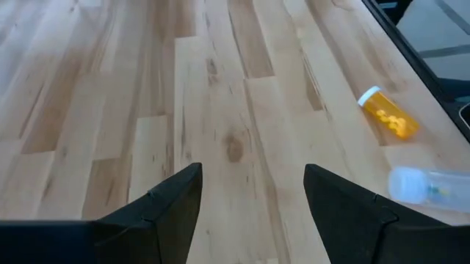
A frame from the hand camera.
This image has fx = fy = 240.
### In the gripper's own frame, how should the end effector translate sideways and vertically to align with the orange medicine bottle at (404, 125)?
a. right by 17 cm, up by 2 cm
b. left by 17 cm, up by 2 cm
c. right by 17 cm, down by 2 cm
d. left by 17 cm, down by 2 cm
c

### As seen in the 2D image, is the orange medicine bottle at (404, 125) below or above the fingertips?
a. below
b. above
b

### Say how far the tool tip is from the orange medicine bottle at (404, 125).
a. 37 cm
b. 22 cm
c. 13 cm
b

